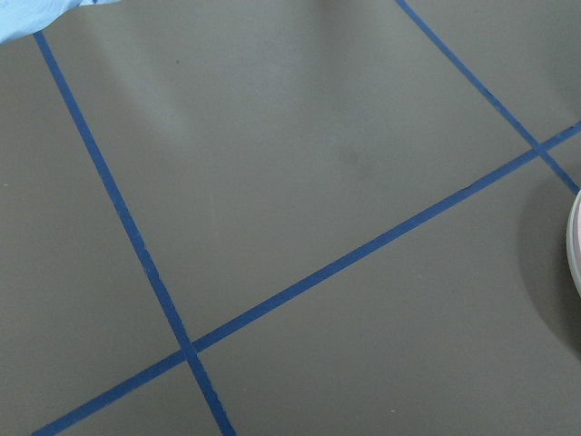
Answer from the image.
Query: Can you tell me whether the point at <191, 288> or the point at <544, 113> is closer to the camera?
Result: point at <191, 288>
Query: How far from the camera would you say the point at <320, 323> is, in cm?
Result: 36.4
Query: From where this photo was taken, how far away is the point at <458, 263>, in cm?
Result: 39.1
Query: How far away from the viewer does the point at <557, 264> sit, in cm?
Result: 39.4
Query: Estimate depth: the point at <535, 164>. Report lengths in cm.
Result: 43.4
